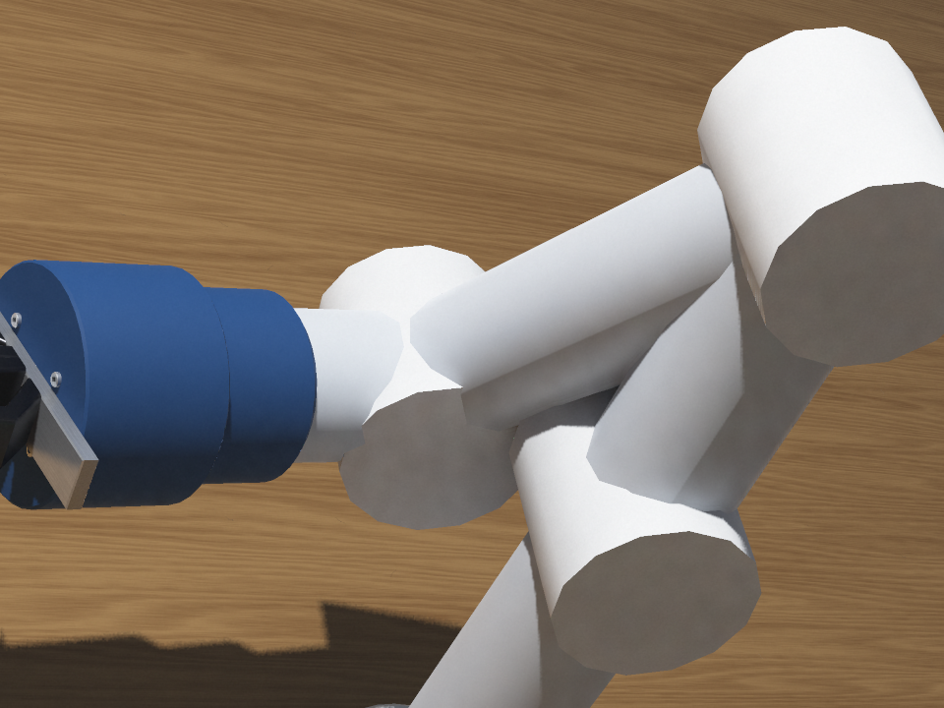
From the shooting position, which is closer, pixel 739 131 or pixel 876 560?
pixel 739 131

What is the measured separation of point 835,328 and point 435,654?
35.9 centimetres

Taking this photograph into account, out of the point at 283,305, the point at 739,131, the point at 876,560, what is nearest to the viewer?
the point at 739,131

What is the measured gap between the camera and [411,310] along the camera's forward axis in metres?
0.821

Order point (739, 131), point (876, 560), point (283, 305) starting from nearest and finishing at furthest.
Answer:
point (739, 131) < point (283, 305) < point (876, 560)

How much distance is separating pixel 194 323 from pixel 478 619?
161 millimetres

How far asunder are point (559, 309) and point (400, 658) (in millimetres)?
276

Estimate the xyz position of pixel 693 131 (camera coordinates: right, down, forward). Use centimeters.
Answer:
(14.5, -14.5, 146.6)

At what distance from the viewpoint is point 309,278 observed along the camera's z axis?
115.2cm

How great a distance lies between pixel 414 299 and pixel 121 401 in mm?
146

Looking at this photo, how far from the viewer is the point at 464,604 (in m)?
1.022

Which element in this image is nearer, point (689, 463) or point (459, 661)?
point (689, 463)

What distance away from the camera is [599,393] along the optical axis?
2.565ft

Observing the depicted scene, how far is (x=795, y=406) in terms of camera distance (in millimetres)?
725

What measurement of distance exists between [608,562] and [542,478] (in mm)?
49

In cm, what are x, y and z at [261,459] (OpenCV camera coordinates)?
(-7.2, 3.6, 77.0)

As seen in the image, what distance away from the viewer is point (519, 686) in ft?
2.629

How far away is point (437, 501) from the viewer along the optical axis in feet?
2.719

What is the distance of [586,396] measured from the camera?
2.569 ft

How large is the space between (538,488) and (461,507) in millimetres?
65

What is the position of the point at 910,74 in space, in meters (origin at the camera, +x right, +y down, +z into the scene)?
(0.139, -0.089, 0.713)

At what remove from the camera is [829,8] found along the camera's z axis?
5.632ft

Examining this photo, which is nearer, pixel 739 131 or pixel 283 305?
pixel 739 131
